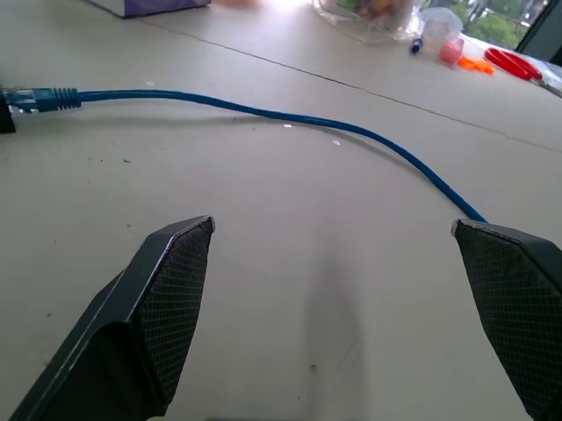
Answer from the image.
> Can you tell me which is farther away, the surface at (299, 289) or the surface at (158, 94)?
the surface at (158, 94)
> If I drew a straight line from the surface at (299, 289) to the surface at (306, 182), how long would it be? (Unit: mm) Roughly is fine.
~68 millimetres
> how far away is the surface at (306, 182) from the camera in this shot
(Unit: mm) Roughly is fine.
~187 millimetres
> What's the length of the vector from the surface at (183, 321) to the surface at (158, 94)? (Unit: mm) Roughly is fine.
~165 millimetres
